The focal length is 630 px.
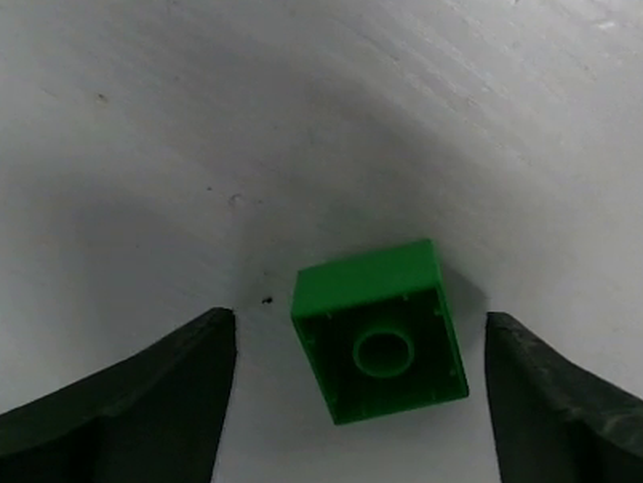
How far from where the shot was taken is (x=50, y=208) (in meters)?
0.15

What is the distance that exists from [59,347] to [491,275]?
4.32 inches

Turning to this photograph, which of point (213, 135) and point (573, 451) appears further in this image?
point (213, 135)

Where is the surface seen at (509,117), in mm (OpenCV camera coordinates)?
(40, -26, 131)

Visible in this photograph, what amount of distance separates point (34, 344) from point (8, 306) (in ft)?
0.04

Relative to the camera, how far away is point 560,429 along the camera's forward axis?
0.08 m

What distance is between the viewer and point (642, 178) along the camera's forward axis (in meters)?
0.14

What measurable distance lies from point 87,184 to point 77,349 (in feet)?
0.15

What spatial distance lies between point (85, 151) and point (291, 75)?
0.05 m

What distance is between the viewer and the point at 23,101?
13.6cm

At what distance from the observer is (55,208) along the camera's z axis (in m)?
0.15

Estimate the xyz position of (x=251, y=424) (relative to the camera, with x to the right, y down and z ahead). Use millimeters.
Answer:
(-19, 50, 174)

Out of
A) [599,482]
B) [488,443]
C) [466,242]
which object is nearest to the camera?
[599,482]

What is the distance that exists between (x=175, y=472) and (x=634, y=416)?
0.250 feet

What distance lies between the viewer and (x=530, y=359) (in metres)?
0.11

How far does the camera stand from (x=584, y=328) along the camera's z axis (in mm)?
154

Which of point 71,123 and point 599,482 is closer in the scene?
point 599,482

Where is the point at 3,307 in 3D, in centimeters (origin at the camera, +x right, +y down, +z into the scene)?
(-7.7, 1.6, 16.0)

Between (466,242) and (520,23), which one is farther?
(466,242)

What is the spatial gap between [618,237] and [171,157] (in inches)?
4.07

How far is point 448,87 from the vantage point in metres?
0.13

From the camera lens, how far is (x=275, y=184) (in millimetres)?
141

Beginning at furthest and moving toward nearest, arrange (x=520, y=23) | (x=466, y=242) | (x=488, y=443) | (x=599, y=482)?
(x=488, y=443)
(x=466, y=242)
(x=520, y=23)
(x=599, y=482)
